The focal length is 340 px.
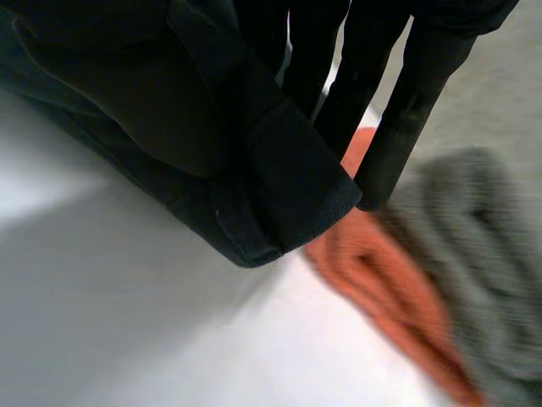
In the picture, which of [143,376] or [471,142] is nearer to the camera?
[143,376]

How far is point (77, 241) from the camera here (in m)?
0.14

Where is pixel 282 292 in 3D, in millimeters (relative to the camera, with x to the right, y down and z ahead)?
(8, 53, 193)

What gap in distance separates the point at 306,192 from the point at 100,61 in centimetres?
6.3

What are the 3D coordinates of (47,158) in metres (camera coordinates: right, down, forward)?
(-0.098, -0.019, 0.147)

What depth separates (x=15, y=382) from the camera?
0.339 ft

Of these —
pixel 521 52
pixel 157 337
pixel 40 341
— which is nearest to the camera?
pixel 40 341

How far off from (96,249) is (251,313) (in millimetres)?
81

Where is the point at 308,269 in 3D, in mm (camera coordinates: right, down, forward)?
(26, 44, 216)

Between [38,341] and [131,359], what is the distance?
0.108ft

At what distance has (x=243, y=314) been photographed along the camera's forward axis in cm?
16.9

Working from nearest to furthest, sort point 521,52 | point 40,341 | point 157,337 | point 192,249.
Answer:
point 40,341
point 157,337
point 192,249
point 521,52

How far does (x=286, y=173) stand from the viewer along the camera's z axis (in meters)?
0.10

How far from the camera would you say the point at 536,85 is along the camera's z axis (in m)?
0.50

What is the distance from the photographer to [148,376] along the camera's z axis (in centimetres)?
12.8

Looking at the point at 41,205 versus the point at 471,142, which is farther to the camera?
the point at 471,142

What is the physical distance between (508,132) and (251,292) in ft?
1.83

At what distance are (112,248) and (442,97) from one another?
0.58 m

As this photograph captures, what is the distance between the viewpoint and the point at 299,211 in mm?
102

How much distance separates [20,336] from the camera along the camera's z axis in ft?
0.36

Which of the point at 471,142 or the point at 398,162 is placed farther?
the point at 471,142

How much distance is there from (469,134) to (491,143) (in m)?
0.04

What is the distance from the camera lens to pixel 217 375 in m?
0.14
